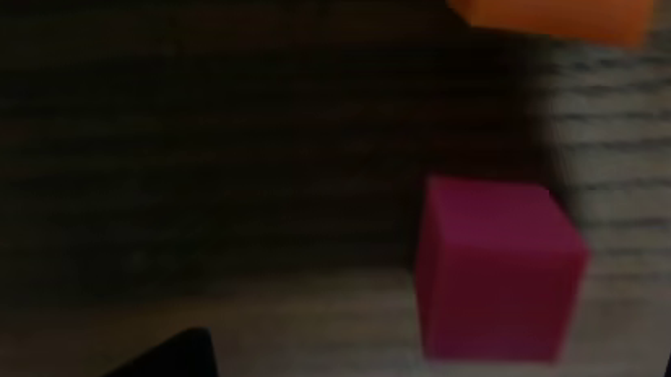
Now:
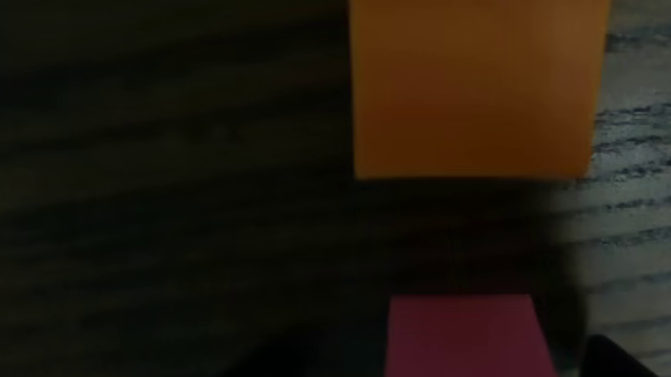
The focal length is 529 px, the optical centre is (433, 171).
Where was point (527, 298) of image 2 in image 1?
[542, 187]
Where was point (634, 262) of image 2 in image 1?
[630, 166]
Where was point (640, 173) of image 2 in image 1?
[644, 88]
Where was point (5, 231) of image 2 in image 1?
[91, 77]
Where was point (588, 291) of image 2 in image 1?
[590, 189]
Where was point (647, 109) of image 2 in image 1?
[658, 33]
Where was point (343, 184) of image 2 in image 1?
[406, 68]
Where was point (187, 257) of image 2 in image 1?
[256, 121]
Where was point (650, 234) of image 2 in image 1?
[646, 143]
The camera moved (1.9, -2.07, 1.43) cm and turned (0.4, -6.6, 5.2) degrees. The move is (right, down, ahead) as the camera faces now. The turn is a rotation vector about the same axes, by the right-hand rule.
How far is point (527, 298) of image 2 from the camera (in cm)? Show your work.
In image 1: (542, 187)
Lens distortion: small
With the camera's turn undone = (542, 187) rotated by (-0.4, 6.6, -5.2) degrees = (609, 178)
Parallax in y = 178 - 298 = -120 px
Pixels from centre = 178 - 171 = 7 px
Depth = (focal length * move down - pixels from centre * move ahead) / parallax = (529 * (-2.07) - 7 * 1.43) / (-120) = (-1095.03 - 10.01) / (-120) = -1105.04 / (-120) = 9.2 cm
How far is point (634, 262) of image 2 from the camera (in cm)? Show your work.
In image 1: (630, 166)
Lens distortion: small
With the camera's turn undone = (630, 166) rotated by (-0.4, 6.6, -5.2) degrees = (702, 148)
Parallax in y = 148 - 262 = -114 px
Pixels from centre = 148 - 171 = -23 px
Depth = (focal length * move down - pixels from centre * move ahead) / parallax = (529 * (-2.07) - (-23) * 1.43) / (-114) = (-1095.03 - (-32.89)) / (-114) = -1062.14 / (-114) = 9.3 cm
